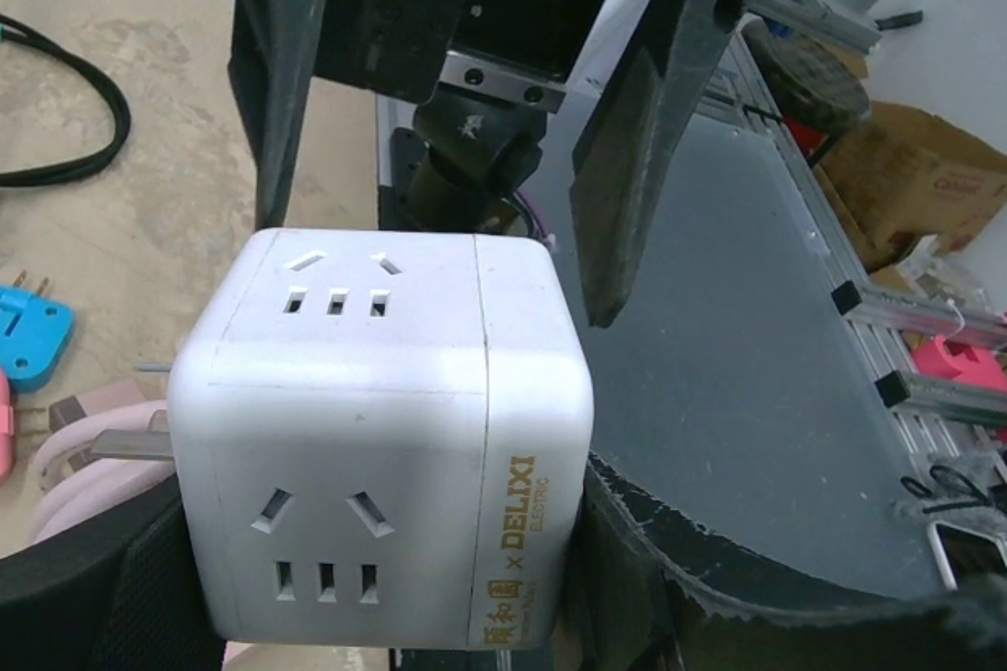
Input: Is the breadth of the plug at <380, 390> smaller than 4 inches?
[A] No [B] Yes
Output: [B]
